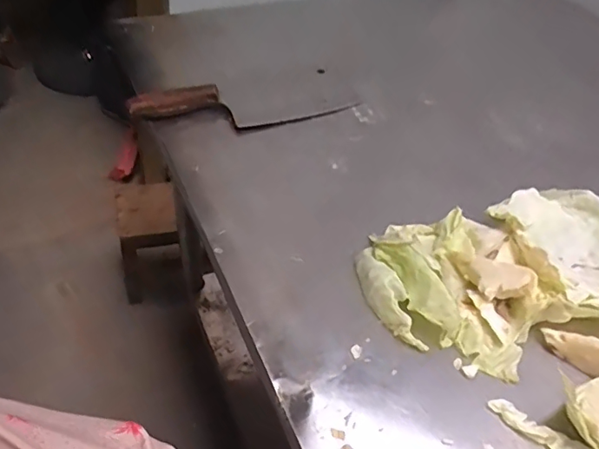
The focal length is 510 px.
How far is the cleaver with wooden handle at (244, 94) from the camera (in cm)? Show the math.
Edge pixels: (130, 117), (353, 89)
Real span ≈ 28.3 cm
Span in pixels = √((353 − 130)² + (117 − 89)²) = 225 px
Distance = focal length × real span ÷ span in pixels = 510 × 28.3 ÷ 225 = 64.1 cm
